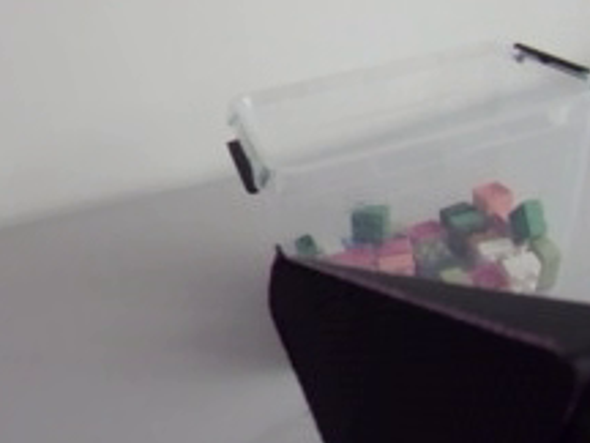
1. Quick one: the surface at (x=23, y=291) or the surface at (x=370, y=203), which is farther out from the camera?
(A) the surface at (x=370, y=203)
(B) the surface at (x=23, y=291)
(B) the surface at (x=23, y=291)
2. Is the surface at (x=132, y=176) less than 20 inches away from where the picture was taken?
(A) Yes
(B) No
(B) No
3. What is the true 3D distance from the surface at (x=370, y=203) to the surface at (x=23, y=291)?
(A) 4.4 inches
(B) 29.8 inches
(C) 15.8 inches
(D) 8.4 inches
(C) 15.8 inches
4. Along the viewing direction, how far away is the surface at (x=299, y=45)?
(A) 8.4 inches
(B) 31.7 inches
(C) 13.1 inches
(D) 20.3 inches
(B) 31.7 inches
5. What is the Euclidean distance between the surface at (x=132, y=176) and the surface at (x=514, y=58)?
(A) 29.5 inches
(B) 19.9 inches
(B) 19.9 inches
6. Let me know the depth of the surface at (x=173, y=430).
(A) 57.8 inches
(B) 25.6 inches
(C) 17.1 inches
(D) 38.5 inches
(C) 17.1 inches
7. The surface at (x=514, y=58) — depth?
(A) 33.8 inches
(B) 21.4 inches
(B) 21.4 inches
